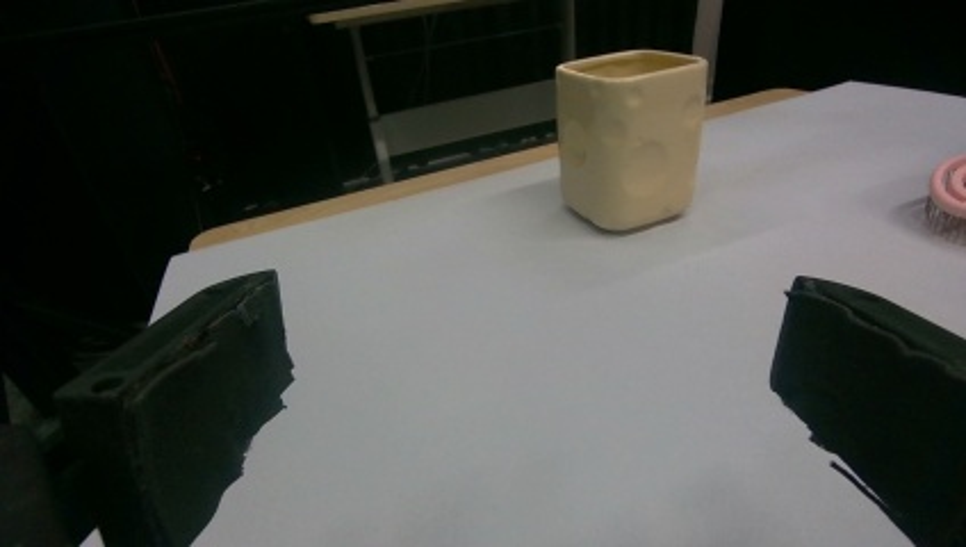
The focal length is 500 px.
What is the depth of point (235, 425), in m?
0.074
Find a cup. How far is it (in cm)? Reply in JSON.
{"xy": [629, 92], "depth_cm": 30.6}
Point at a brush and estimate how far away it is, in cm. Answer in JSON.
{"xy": [953, 188], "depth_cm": 31.1}
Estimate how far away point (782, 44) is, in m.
1.221
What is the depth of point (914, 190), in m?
0.371
